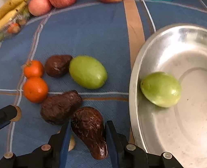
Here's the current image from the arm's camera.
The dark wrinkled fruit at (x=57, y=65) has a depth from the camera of 16.7 cm.
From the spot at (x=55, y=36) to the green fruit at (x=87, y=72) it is 13.9 cm.
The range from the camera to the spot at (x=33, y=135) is 15.3 cm.
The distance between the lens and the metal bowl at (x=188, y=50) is 15.8 cm.
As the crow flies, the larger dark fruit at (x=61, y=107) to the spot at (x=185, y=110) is 15.7 cm.
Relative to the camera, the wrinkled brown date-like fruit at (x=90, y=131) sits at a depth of 10.8 cm.
